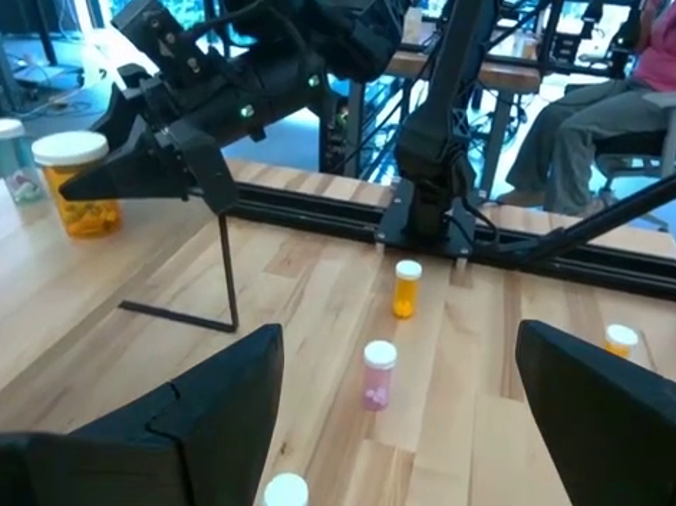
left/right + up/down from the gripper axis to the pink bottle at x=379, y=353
Aligning the claw with the pink bottle at x=379, y=353 in gripper coordinates takes 0.7 centimeters to the right and 14.5 centimeters down.
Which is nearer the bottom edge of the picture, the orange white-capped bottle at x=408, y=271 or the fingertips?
The fingertips are closer to the bottom edge than the orange white-capped bottle at x=408, y=271.
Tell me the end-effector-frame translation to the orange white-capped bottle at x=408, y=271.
In the end effector's own frame, reaching the orange white-capped bottle at x=408, y=271 takes a move of 4.1 centimeters to the right, 11.9 centimeters down and 35.6 centimeters forward.
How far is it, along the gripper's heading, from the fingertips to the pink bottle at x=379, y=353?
About 23.6 centimeters.
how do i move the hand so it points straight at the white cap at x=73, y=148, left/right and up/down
Shift 20.1 centimeters to the left and 2.2 centimeters up.
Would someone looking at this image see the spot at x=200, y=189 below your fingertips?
No.
